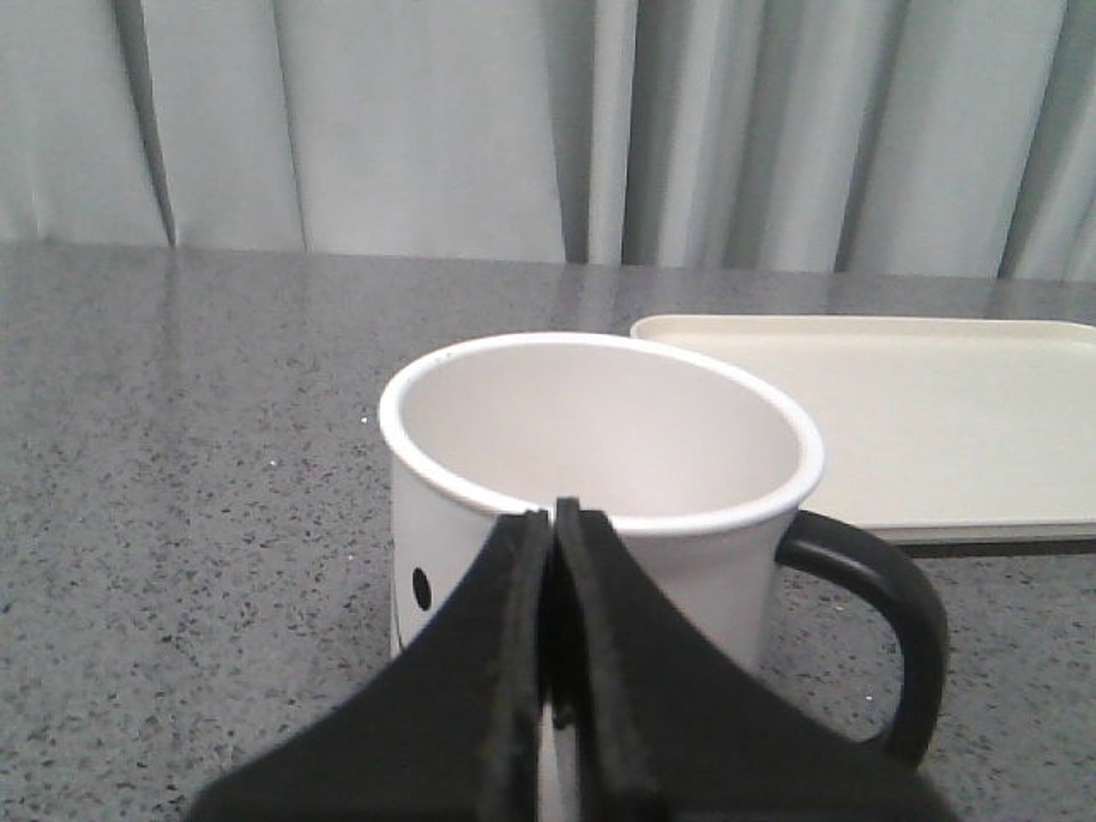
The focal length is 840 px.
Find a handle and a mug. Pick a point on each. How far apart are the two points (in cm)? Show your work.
Handle: at (834, 552), depth ≈ 15.9 cm
Mug: at (697, 458), depth ≈ 21.2 cm
Gap across the image ≈ 2.0 cm
Depth gap = 21.2 - 15.9 = 5.3 cm
Distance = √(gap across the image² + depth gap²) = √(2.0² + 5.3²) = 5.7 cm
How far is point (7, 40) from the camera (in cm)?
51.9
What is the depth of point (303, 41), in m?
0.54
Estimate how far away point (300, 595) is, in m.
0.25
